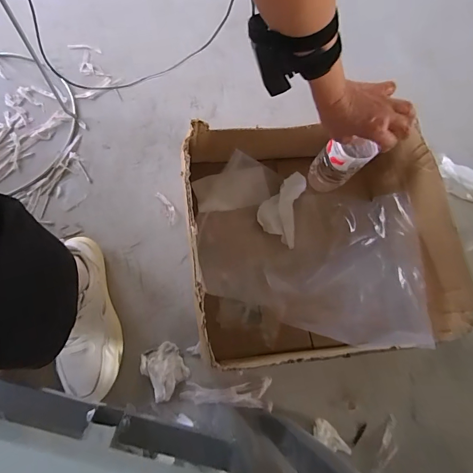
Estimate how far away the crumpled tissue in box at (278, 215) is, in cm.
64.9
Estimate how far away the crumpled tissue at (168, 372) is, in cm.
57.4
